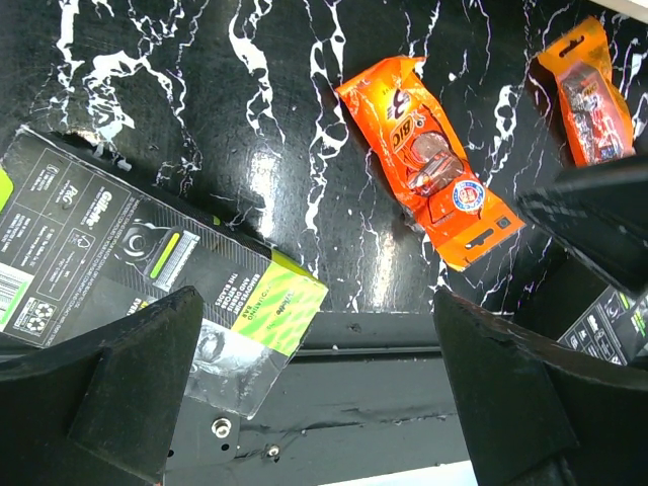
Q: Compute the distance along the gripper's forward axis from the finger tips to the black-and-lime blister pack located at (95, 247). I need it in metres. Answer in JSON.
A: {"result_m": 0.045}
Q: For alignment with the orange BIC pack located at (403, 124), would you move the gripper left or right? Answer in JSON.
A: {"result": "right"}
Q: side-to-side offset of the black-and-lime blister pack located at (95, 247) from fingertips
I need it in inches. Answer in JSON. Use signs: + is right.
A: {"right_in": -4.5}
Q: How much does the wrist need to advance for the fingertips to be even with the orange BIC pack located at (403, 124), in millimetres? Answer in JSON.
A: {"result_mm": 172}
